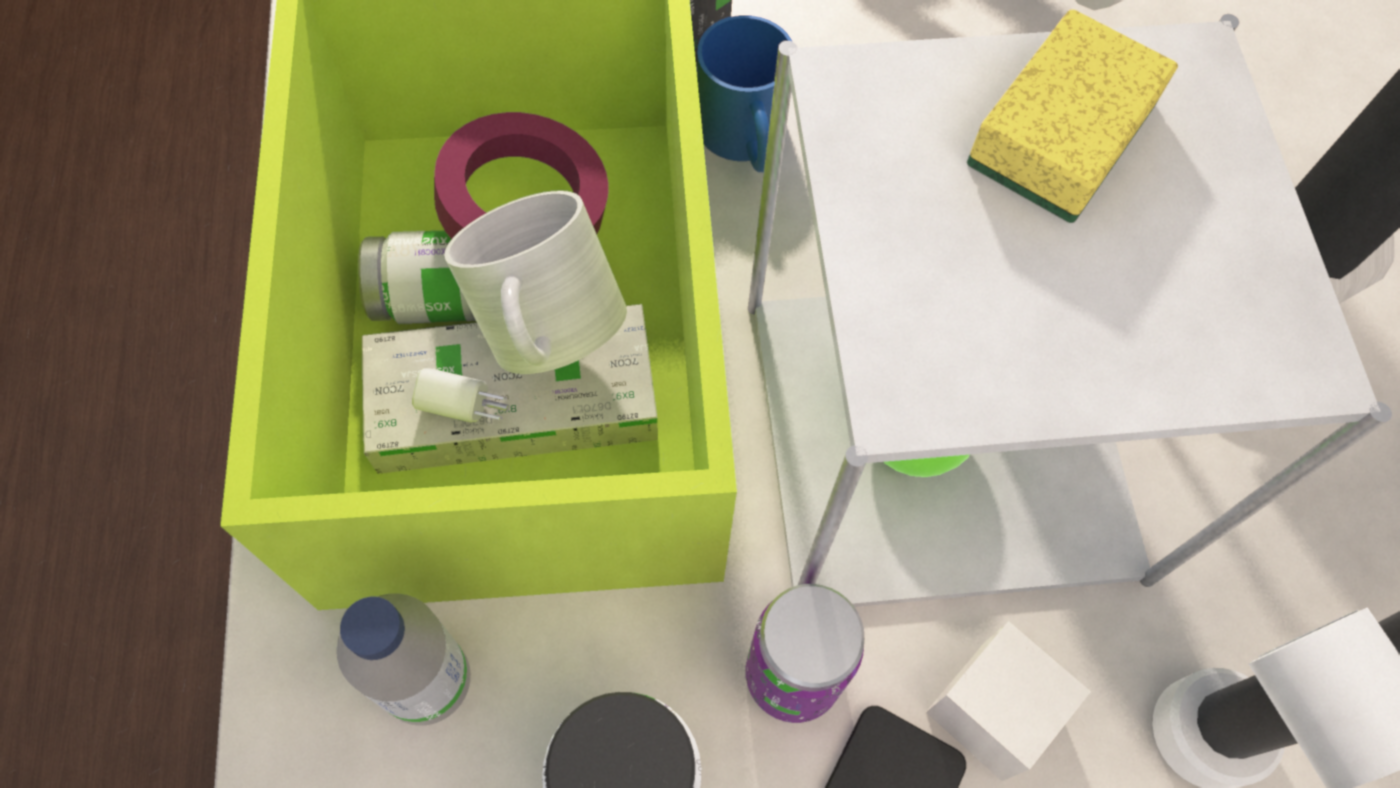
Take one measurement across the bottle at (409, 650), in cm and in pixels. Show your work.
Actual size ≈ 5.3 cm
Opposite edges: (365, 695), (439, 621)
Size in pixels = sqrt((439 - 365)^2 + (695 - 621)^2) = 105 px
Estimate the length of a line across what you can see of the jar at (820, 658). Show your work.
Actual size ≈ 5.8 cm
Opposite edges: (753, 636), (857, 671)
Size in pixels = sqrt((857 - 753)^2 + (671 - 636)^2) = 110 px
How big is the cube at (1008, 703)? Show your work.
Actual size ≈ 7.6 cm
Opposite edges: (968, 750), (1049, 656)
Size in pixels = sqrt((1049 - 968)^2 + (750 - 656)^2) = 124 px
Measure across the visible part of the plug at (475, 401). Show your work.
Actual size ≈ 5.9 cm
Opposite edges: (415, 387), (508, 409)
Size in pixels = sqrt((508 - 415)^2 + (409 - 387)^2) = 96 px
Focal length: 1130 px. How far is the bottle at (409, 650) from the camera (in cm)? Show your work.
Distance = focal length * actual size / size in pixels = 1130 * 5.3 / 105 = 57.0 cm
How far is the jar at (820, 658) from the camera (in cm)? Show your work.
Distance = focal length * actual size / size in pixels = 1130 * 5.8 / 110 = 59.6 cm
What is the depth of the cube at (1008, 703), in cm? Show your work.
Distance = focal length * actual size / size in pixels = 1130 * 7.6 / 124 = 69.3 cm
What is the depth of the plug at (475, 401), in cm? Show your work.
Distance = focal length * actual size / size in pixels = 1130 * 5.9 / 96 = 69.4 cm
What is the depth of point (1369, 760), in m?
0.434
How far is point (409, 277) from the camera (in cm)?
75.0
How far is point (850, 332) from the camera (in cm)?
50.6
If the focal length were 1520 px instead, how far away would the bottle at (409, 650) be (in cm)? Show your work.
Distance = focal length * actual size / size in pixels = 1520 * 5.3 / 105 = 76.7 cm
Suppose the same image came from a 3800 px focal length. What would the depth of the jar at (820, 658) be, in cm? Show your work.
Distance = focal length * actual size / size in pixels = 3800 * 5.8 / 110 = 200.4 cm
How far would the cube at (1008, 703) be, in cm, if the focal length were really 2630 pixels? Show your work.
Distance = focal length * actual size / size in pixels = 2630 * 7.6 / 124 = 161.2 cm
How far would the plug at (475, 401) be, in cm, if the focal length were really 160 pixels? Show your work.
Distance = focal length * actual size / size in pixels = 160 * 5.9 / 96 = 9.8 cm
